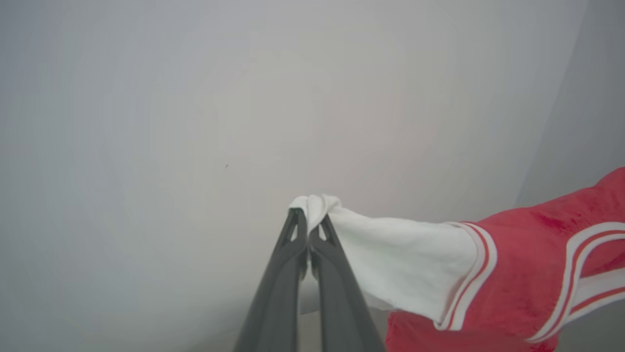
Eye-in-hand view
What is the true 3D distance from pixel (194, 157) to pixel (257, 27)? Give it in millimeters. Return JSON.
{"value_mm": 248}
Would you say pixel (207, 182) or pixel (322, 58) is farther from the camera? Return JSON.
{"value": "pixel (207, 182)"}
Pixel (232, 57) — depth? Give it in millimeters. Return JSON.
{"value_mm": 379}
